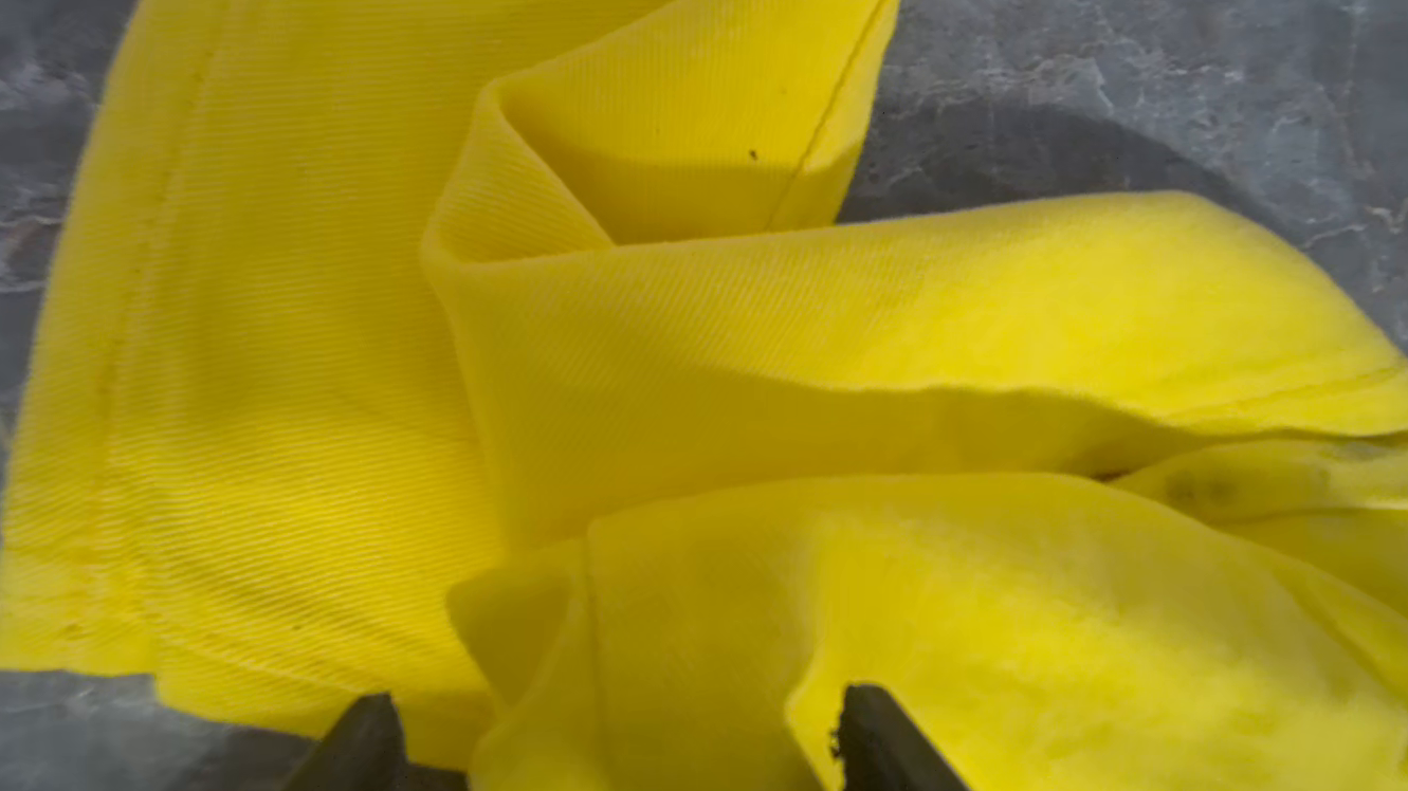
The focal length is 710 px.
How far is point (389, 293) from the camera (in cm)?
13.3
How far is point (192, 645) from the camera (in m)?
0.13
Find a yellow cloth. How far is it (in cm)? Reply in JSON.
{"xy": [1296, 646], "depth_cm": 12.3}
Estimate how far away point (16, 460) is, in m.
0.12
